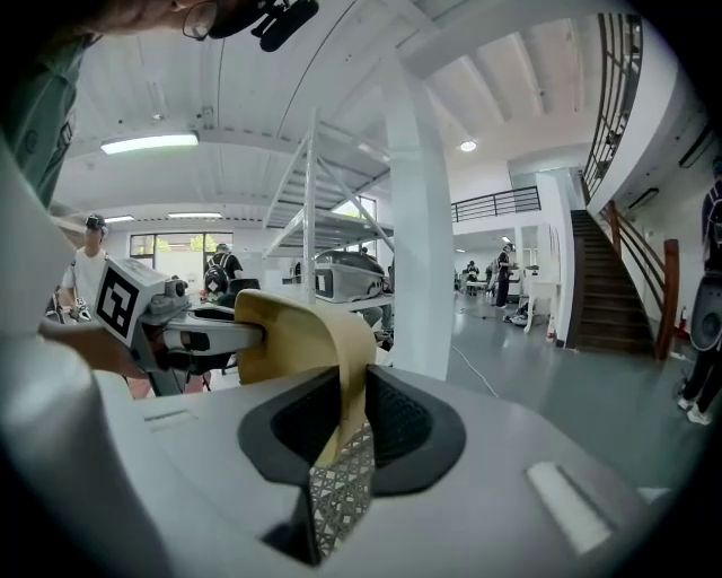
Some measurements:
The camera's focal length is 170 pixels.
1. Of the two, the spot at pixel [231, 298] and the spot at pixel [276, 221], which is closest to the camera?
spot at pixel [231, 298]
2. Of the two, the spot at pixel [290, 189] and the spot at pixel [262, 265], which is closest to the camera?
spot at pixel [290, 189]
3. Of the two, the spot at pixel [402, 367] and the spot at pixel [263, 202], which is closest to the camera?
spot at pixel [402, 367]
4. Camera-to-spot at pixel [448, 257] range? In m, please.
0.79
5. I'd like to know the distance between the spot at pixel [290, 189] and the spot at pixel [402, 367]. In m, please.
1.47
